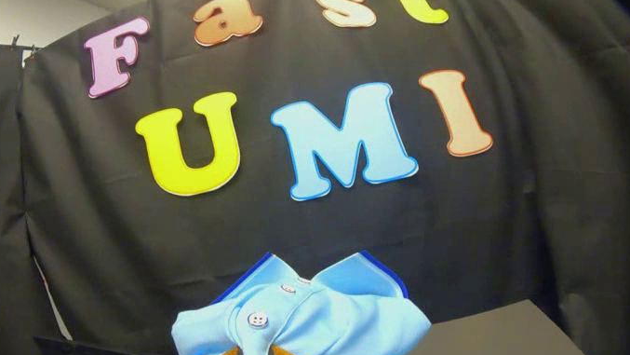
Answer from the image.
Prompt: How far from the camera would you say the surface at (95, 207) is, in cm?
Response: About 73.9 centimeters

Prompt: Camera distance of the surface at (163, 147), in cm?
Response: About 80.6 centimeters

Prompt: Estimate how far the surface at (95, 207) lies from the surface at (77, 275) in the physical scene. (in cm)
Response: About 25.5 centimeters

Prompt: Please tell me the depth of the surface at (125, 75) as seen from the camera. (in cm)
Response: About 81.3 centimeters

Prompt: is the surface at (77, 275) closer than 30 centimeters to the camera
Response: No

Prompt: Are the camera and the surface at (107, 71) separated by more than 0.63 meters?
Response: Yes

